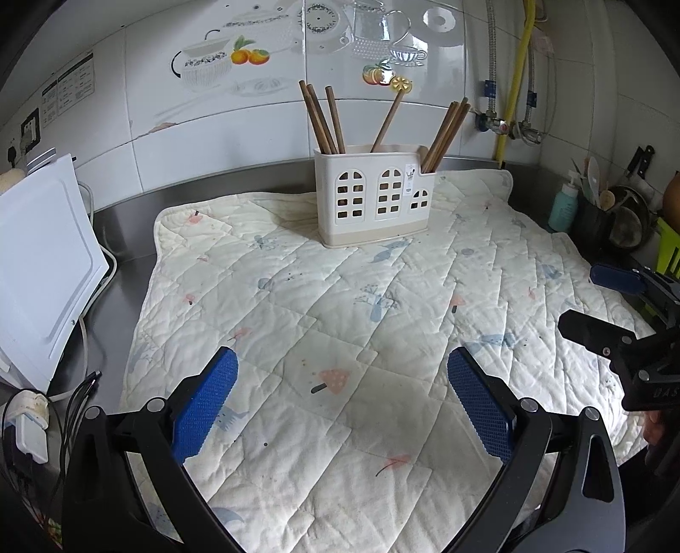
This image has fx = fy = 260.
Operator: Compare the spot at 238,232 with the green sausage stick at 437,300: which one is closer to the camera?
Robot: green sausage stick not visible
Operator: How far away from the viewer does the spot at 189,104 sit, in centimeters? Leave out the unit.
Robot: 31.1
